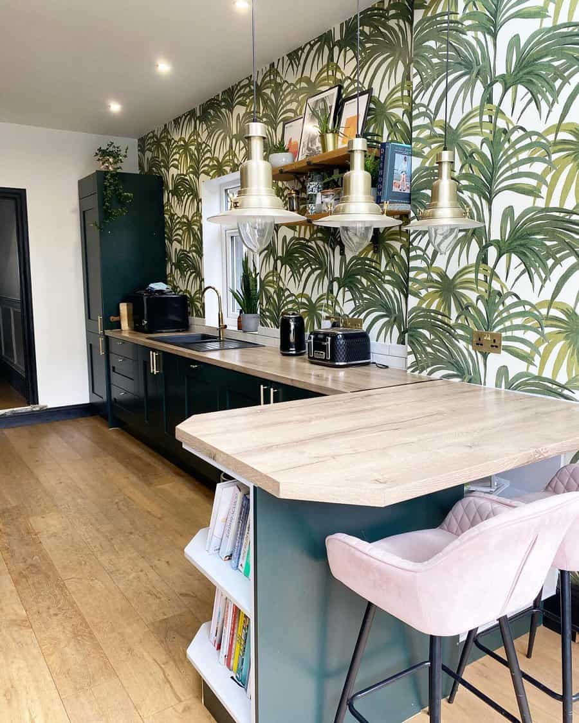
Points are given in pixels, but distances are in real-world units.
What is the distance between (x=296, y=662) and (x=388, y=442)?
23.7 inches

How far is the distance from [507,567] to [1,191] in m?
5.07

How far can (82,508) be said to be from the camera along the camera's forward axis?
3.28 metres

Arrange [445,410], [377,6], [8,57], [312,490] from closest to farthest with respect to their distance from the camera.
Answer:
[312,490]
[445,410]
[377,6]
[8,57]

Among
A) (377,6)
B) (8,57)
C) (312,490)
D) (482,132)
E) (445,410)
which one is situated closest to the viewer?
(312,490)

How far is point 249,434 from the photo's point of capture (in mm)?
1546

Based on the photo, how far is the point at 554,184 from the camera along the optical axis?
2.02 meters

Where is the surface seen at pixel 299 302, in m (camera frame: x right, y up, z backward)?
(0.06, 0.37, -3.55)

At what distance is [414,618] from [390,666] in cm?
60

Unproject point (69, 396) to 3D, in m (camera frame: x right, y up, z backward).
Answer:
(-2.07, -0.33, -5.36)

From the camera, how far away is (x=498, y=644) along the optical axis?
1997 mm

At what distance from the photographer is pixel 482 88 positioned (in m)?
2.23

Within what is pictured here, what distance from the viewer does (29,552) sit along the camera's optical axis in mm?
2756

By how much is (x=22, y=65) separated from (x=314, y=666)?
3.76 m

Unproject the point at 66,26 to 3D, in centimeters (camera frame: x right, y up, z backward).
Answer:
(-117, 176, -299)

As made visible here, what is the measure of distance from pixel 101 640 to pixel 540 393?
1.85 meters

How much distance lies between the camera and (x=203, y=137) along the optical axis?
14.6ft

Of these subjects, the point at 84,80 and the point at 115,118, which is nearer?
the point at 84,80

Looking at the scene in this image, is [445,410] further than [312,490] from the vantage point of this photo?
Yes

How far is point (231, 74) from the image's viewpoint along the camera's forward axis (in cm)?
379

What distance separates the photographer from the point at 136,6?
2.79 metres

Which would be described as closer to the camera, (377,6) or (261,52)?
(377,6)

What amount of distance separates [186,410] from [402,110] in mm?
2119
